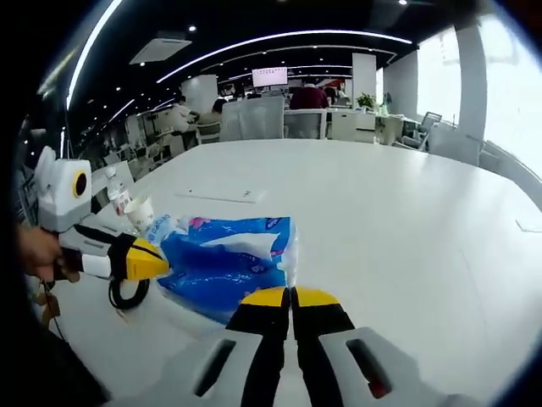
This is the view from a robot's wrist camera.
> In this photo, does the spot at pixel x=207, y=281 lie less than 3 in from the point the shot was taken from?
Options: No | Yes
No
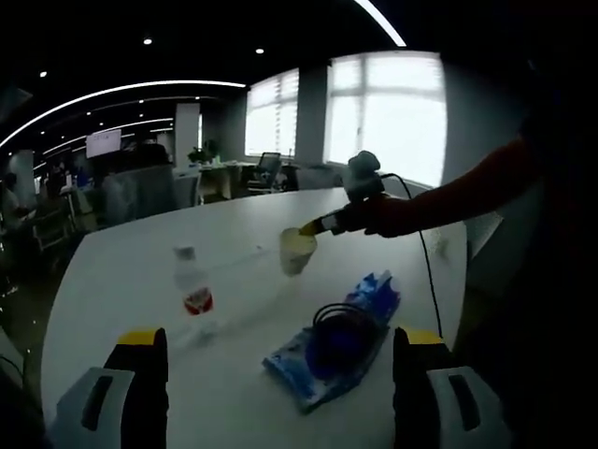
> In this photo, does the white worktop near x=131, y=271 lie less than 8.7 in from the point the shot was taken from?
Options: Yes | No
No
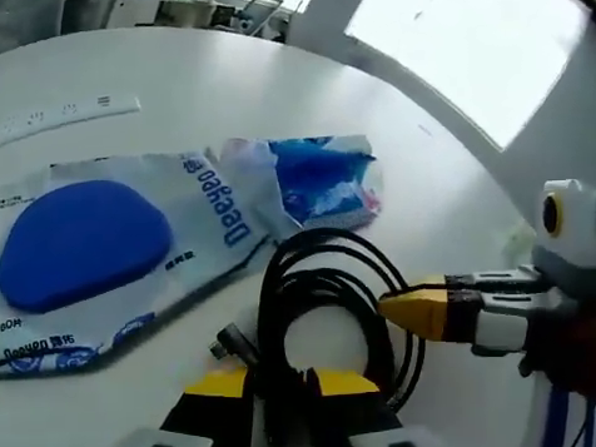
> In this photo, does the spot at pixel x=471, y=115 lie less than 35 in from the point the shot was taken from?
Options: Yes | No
No
